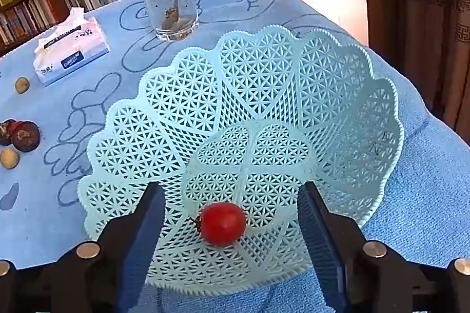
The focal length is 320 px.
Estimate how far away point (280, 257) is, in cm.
15.3
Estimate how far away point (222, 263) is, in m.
0.17
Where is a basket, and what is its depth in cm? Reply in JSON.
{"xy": [334, 92], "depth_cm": 22.6}
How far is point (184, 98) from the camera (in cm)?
27.9
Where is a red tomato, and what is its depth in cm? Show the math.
Position in the image: (222, 224)
Opposite edges: (197, 224), (246, 224)
Size in the image = 246 - 197 = 49 px
Real size ~ 3.0 cm
Distance from the camera = focal length * real size / size in the image = 320 * 3.0 / 49 = 19.6 cm
